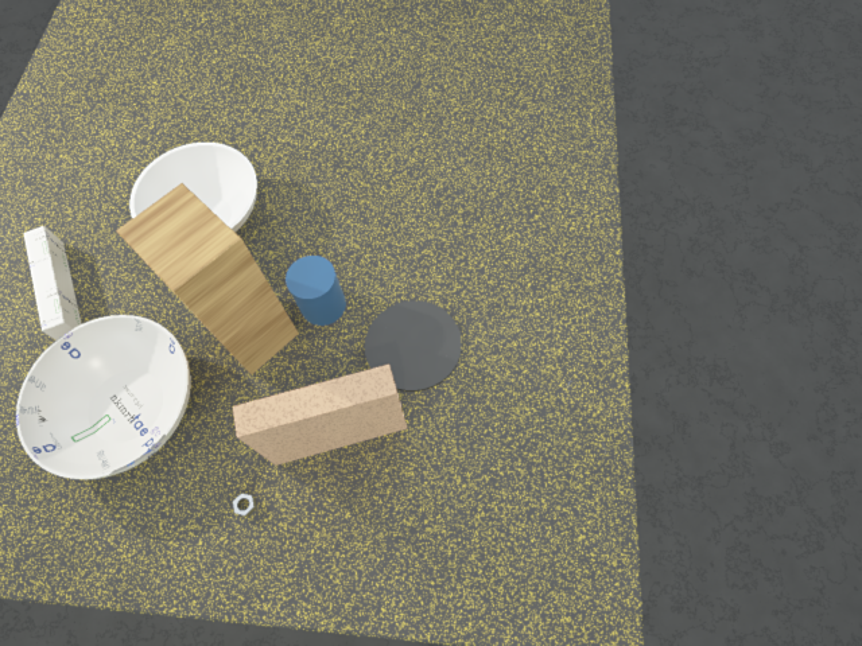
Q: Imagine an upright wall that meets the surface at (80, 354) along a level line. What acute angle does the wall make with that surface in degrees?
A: Roughly 44 deg
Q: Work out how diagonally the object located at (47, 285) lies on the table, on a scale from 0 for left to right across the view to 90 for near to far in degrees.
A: Roughly 65 deg
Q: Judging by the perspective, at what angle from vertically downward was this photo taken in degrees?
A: Roughly 25 deg
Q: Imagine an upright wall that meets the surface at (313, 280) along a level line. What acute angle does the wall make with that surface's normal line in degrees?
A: Roughly 0 deg
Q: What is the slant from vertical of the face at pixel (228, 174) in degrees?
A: Roughly 45 deg
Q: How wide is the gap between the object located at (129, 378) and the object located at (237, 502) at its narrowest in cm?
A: Roughly 7.5 cm
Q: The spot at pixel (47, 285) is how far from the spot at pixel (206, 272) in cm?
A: Roughly 25.6 cm
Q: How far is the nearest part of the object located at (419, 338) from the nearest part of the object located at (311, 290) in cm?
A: Roughly 3.1 cm
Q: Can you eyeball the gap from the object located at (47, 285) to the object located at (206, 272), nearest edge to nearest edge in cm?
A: Roughly 11.9 cm
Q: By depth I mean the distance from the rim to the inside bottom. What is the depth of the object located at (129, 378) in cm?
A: Roughly 3.9 cm
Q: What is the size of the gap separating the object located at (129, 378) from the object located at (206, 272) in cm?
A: Roughly 2.6 cm
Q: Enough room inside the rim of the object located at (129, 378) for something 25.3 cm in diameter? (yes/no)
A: No
